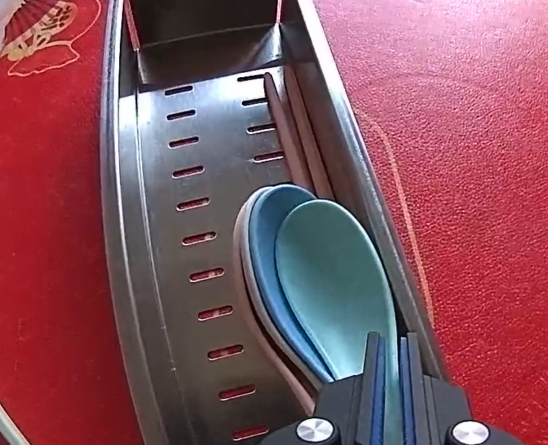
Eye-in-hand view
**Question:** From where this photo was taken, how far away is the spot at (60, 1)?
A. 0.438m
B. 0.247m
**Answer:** B

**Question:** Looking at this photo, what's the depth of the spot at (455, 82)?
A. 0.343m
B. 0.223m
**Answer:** B

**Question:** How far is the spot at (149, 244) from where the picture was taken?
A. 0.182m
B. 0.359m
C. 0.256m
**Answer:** A

